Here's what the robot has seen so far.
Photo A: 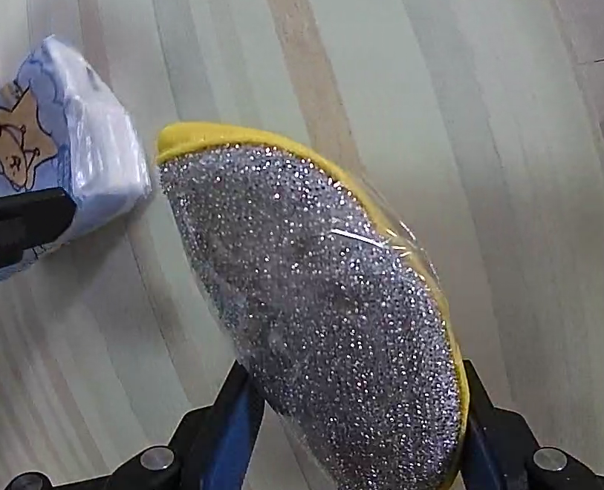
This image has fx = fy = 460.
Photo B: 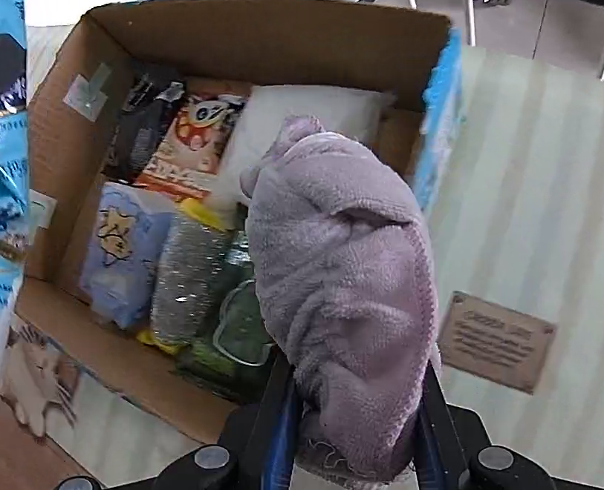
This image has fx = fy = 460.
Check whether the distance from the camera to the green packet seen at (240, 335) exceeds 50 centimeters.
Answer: No
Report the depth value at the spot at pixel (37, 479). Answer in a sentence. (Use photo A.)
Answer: From where the picture was taken, the spot at pixel (37, 479) is about 6.7 centimeters away.
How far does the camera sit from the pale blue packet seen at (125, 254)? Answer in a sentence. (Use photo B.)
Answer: The camera's distance to the pale blue packet seen at (125, 254) comes out to 33.5 centimeters.
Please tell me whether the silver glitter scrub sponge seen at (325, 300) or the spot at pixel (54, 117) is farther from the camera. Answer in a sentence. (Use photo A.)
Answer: Of the silver glitter scrub sponge seen at (325, 300) and the spot at pixel (54, 117), the more remote from the camera is the spot at pixel (54, 117).
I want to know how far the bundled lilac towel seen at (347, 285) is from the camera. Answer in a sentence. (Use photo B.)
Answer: From where the picture was taken, the bundled lilac towel seen at (347, 285) is about 9.6 centimeters away.
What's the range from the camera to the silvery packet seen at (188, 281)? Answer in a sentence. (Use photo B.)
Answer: The silvery packet seen at (188, 281) lies at roughly 30.9 centimeters from the camera.
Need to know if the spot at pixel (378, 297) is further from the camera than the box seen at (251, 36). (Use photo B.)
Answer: No
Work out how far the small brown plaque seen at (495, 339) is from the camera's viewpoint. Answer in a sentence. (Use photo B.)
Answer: From the lens, the small brown plaque seen at (495, 339) is about 28.4 centimeters away.
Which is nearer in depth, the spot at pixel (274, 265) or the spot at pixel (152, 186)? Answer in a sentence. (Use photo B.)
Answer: Between the spot at pixel (274, 265) and the spot at pixel (152, 186), the one closer to the camera is the spot at pixel (274, 265).
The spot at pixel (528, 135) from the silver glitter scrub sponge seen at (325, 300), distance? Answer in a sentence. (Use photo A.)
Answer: The vector from the spot at pixel (528, 135) to the silver glitter scrub sponge seen at (325, 300) has a length of 8.1 centimeters.
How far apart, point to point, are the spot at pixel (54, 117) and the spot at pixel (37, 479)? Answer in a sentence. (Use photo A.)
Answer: From the spot at pixel (54, 117) to the spot at pixel (37, 479) it is 12.7 centimeters.
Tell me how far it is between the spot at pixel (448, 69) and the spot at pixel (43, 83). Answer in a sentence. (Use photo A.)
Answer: Going straight from the spot at pixel (448, 69) to the spot at pixel (43, 83) covers 14.5 centimeters.
